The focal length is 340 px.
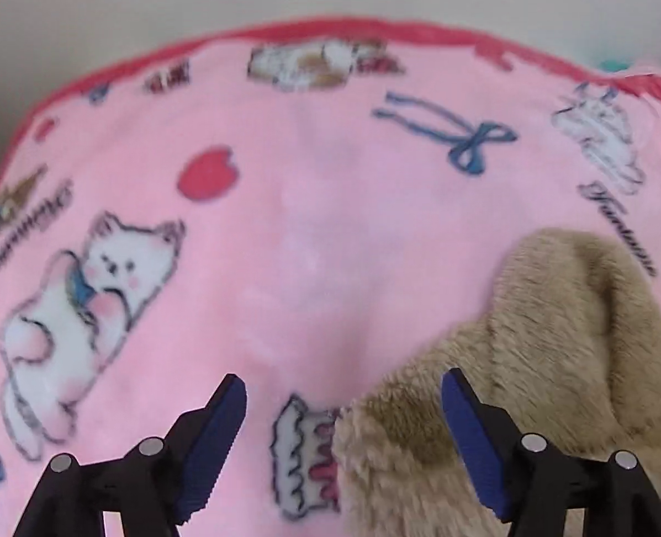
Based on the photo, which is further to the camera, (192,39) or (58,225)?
(192,39)

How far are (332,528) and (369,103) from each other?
0.49 m

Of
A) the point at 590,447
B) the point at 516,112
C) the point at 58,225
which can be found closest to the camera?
the point at 590,447

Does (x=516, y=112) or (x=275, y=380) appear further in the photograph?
(x=516, y=112)

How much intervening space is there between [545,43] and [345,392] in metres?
0.98

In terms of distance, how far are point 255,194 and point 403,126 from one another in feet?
0.69

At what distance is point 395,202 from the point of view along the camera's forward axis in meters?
0.35

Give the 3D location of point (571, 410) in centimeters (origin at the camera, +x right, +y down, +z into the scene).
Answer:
(19.8, 11.4, 21.2)

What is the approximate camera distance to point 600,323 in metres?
0.24

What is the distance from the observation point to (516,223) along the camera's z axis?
338mm

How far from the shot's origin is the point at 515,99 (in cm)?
47.0

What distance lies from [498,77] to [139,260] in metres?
0.64

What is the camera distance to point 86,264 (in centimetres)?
32.6

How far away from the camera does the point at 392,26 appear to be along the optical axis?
0.58 metres

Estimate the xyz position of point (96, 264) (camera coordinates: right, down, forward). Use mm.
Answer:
(-270, -10, 327)

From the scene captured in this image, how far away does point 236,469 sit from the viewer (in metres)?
0.23

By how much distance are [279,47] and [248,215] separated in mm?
403

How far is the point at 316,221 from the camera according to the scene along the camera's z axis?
1.121ft

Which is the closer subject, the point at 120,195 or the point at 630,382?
the point at 630,382

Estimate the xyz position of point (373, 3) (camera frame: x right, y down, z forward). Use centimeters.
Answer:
(9.0, -62.6, 61.7)

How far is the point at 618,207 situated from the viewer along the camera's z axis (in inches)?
14.20

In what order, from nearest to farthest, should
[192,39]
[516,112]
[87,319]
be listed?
1. [87,319]
2. [516,112]
3. [192,39]

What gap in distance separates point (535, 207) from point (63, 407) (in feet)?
1.87
